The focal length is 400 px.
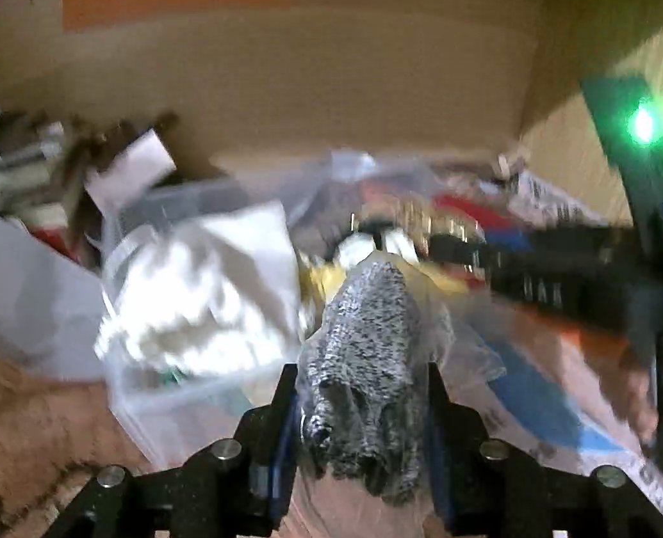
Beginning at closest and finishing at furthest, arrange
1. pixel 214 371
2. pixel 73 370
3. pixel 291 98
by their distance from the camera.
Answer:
pixel 214 371
pixel 73 370
pixel 291 98

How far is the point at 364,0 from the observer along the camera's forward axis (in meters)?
0.310

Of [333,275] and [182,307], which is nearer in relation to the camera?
[182,307]

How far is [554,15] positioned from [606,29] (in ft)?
0.263

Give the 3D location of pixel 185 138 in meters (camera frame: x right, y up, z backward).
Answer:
(-0.139, 0.122, -0.340)

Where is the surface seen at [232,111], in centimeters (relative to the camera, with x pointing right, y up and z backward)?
(-9.5, 14.7, -34.1)

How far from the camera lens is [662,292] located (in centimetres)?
10.8

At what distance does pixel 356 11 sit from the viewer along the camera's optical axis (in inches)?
12.42

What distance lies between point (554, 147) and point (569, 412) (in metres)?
0.342

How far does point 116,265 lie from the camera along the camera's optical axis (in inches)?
7.04

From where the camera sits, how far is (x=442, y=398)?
9.7 centimetres

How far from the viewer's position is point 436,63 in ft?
1.241

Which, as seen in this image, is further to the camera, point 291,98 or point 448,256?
point 291,98

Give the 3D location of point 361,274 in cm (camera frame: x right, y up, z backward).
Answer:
(1.1, -0.2, -14.5)

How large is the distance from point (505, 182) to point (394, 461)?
48.2 centimetres

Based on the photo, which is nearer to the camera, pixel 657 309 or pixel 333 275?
pixel 657 309

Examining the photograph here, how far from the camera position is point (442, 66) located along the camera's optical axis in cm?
38.1

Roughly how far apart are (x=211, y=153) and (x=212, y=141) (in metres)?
0.013

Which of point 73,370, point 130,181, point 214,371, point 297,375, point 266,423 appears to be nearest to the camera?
point 266,423

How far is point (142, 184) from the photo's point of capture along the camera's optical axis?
0.906 feet

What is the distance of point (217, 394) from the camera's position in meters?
0.152

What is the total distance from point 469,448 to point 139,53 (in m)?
0.357

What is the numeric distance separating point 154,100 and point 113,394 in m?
0.274
